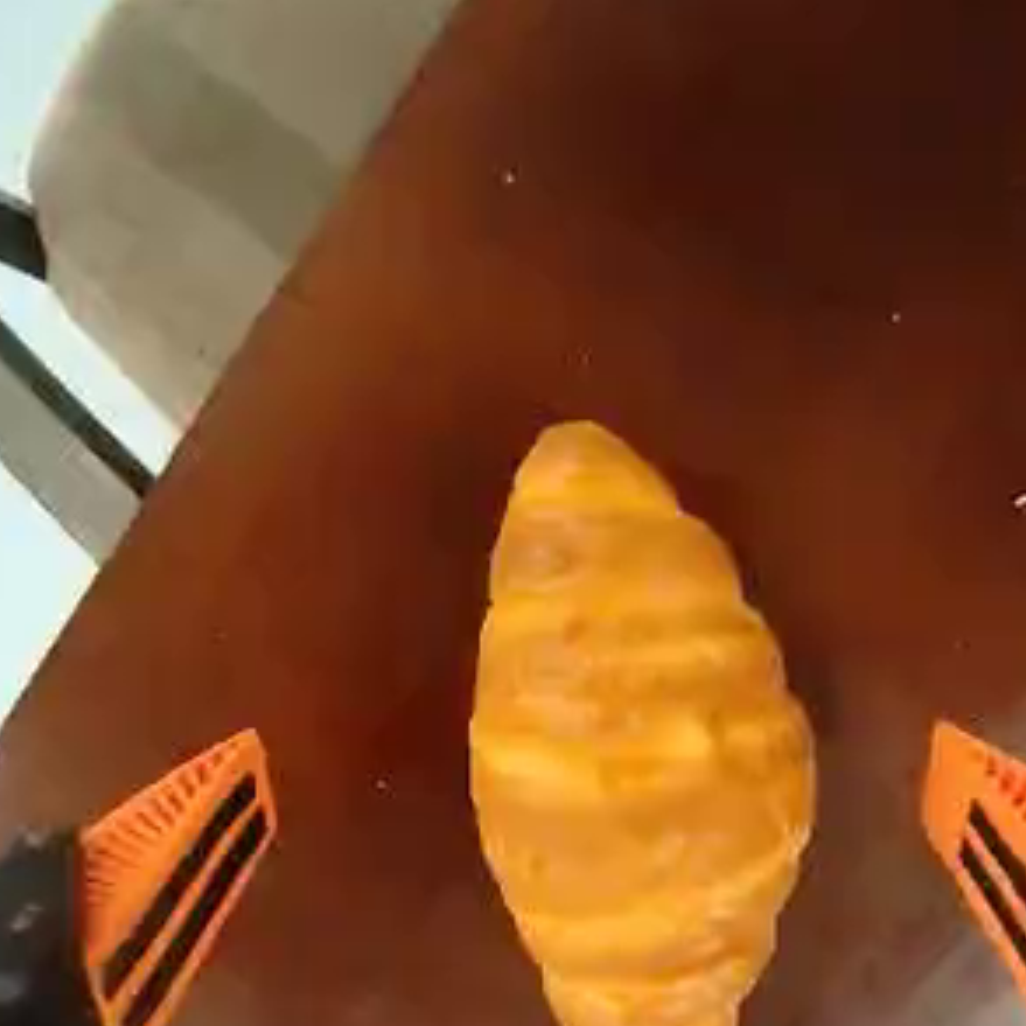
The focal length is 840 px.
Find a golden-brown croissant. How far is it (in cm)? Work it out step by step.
Position in the image: (639, 723)
Edges: (470, 773), (810, 773)
Span in the image = 810 - 470 = 340 px
True span ≈ 6.4 cm
Depth = focal length × true span / span in the image = 840 × 6.4 / 340 = 15.8 cm
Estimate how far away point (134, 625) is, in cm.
18.7
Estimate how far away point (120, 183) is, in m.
0.444
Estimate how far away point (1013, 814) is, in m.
0.147
